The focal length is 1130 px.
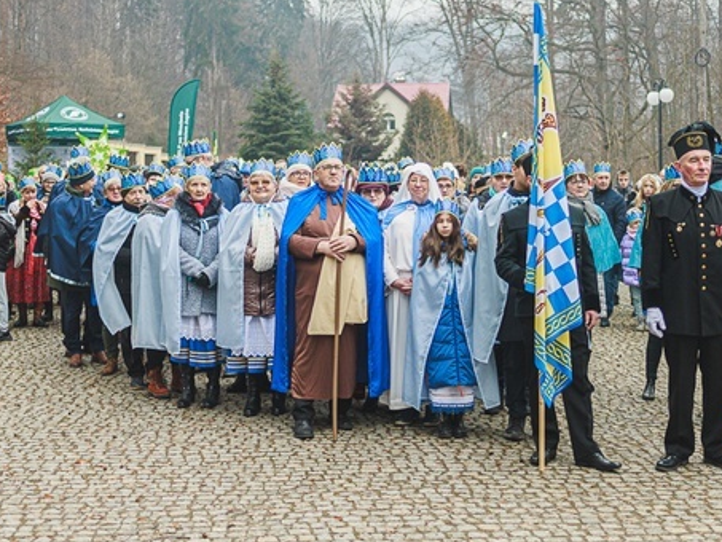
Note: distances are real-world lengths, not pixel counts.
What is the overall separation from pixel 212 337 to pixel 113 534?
3.29 meters

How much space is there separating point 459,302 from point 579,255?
106cm

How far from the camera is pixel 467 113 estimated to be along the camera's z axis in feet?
134

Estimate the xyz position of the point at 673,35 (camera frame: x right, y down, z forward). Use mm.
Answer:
(8746, -6584, 31210)

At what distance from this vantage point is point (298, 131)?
46.1 metres

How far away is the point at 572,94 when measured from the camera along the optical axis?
32540 mm

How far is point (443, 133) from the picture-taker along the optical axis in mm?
34747

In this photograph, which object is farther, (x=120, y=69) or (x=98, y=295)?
(x=120, y=69)

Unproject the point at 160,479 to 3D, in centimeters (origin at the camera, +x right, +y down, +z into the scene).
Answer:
(-117, 121, 674)

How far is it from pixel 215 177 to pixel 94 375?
7.67ft

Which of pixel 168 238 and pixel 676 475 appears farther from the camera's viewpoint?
pixel 168 238

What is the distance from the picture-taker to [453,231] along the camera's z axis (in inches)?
310

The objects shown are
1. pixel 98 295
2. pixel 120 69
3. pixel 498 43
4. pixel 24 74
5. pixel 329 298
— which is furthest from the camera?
pixel 120 69

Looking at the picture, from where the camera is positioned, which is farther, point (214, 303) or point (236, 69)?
point (236, 69)

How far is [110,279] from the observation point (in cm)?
970

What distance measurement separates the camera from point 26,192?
13.0 metres

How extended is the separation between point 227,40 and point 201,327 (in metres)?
61.7

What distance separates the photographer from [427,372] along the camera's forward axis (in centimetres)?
779

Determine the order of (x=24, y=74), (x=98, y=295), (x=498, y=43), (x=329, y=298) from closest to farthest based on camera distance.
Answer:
(x=329, y=298) < (x=98, y=295) < (x=498, y=43) < (x=24, y=74)

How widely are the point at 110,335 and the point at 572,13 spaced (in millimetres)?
23403

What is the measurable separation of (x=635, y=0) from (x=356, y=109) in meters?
20.2

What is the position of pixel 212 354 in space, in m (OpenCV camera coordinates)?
(-1.15, 0.65, 8.89)

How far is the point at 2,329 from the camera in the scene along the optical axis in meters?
12.7
